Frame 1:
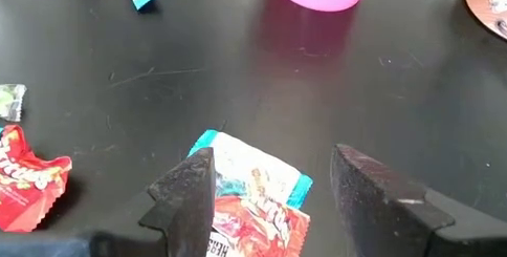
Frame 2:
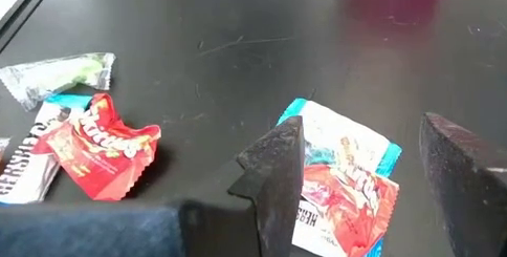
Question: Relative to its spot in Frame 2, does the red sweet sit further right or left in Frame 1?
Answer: left

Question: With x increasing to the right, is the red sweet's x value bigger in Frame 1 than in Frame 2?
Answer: no

